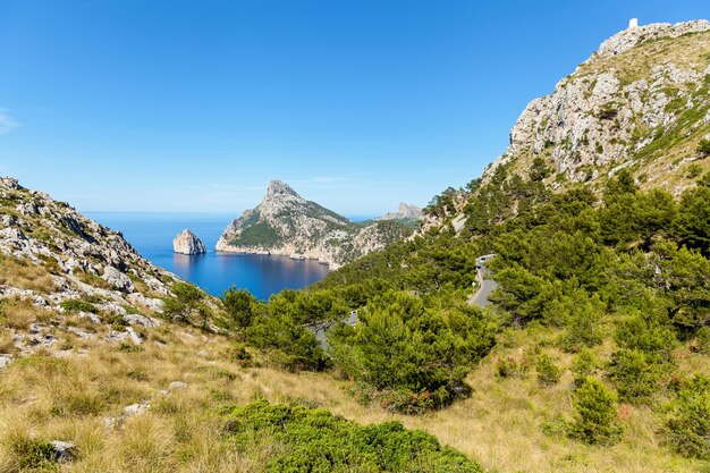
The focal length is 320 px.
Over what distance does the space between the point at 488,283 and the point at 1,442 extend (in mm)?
47231

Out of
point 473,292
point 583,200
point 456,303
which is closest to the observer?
point 456,303

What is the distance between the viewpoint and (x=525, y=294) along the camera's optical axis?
1032 inches

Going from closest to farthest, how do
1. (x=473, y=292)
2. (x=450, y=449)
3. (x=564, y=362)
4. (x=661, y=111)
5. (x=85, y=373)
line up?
(x=450, y=449), (x=85, y=373), (x=564, y=362), (x=473, y=292), (x=661, y=111)

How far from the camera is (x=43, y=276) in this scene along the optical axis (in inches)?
840

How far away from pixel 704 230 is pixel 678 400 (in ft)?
63.6

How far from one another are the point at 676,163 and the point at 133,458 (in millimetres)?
62583

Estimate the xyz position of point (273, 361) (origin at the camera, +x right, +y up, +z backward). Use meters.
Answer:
(-5.56, -8.55, -22.06)

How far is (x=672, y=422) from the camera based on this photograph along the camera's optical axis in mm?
10242

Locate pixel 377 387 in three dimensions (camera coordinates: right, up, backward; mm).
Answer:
(1083, -7386, -15766)

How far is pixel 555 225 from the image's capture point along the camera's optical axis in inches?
1619

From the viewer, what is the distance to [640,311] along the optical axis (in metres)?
18.3

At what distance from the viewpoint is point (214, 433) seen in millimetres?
6070

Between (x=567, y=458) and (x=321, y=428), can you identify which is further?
(x=567, y=458)

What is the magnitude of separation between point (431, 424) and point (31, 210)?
55.9m

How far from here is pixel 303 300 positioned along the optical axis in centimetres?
3186

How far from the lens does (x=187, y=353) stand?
58.1 feet

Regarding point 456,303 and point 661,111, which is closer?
point 456,303

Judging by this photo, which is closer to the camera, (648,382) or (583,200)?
(648,382)

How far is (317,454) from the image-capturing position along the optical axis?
18.4 ft

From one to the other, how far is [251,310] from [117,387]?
2175cm

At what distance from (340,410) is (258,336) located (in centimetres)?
1391

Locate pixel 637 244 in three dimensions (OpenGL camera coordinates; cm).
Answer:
(2634, -74, -2997)
